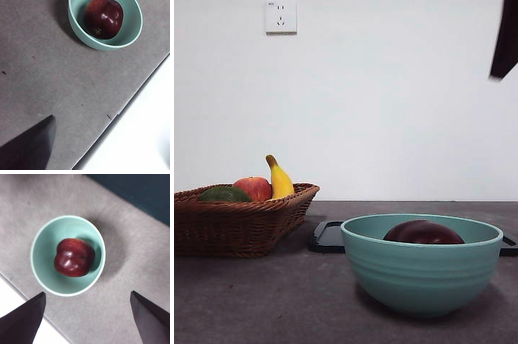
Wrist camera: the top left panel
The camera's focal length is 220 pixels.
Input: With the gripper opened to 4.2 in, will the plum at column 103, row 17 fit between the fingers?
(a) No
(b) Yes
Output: (b) Yes
